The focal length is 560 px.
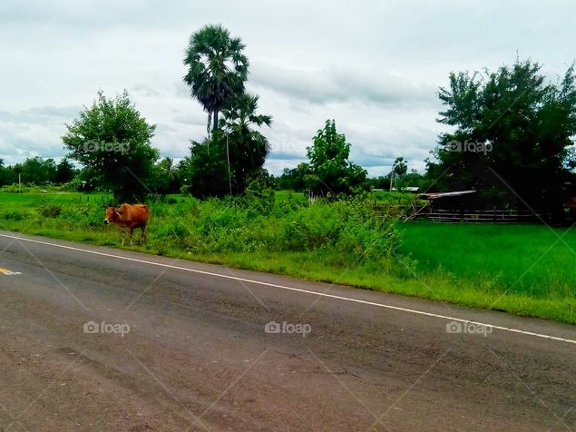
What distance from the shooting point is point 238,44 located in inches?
1786

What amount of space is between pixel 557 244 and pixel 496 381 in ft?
69.2

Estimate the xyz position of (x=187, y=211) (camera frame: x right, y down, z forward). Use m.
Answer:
(-4.28, -0.22, 23.63)

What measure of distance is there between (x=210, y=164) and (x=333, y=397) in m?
38.9

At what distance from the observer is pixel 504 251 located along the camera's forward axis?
66.9ft

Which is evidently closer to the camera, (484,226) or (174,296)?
(174,296)

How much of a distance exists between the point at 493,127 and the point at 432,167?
5388 millimetres

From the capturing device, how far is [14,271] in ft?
39.9

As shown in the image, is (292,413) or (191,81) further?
(191,81)

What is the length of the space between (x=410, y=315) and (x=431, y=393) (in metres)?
3.50

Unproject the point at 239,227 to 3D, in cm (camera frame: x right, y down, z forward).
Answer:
(-159, 37, 1844)

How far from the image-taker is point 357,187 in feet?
128

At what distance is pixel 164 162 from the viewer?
3143 centimetres

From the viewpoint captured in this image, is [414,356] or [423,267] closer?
[414,356]

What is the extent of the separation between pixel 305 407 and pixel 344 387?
652mm

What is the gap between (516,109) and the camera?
130 feet

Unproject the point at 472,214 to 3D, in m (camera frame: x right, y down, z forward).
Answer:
(13.06, -0.11, 40.20)

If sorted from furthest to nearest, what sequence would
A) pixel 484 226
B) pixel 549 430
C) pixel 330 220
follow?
pixel 484 226 → pixel 330 220 → pixel 549 430

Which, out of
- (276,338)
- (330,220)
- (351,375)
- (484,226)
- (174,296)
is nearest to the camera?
(351,375)

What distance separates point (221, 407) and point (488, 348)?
3769 millimetres

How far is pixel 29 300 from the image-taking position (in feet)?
30.5

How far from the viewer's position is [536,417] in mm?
4991

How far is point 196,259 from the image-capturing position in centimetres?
1549
